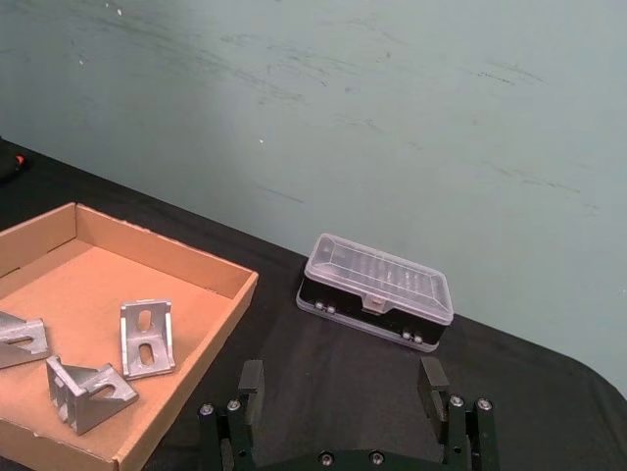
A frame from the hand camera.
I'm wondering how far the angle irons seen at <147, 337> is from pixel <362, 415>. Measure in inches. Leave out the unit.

7

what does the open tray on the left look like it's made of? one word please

cardboard

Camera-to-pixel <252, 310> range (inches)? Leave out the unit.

15

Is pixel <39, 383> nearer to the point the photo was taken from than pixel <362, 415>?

yes

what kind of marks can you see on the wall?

it has dark scuffs and scratches, plus a few small pale specks.

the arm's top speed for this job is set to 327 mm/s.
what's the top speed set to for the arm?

327 mm/s

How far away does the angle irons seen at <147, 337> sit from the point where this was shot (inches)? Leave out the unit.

12

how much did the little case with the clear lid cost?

can't tell from the photo

